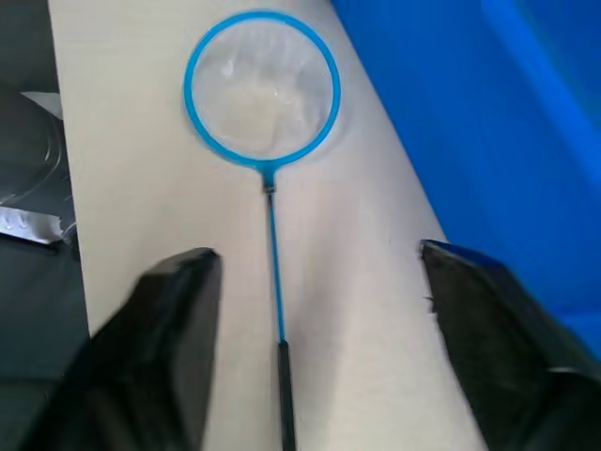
* **the surface at <122, 175> → the surface at <84, 109> length:** 1.8 inches
* **nearer to lens (the surface at <308, 101> / the surface at <314, 323>):** the surface at <314, 323>
* **the surface at <276, 204> distance from viewpoint:** 7.4 inches
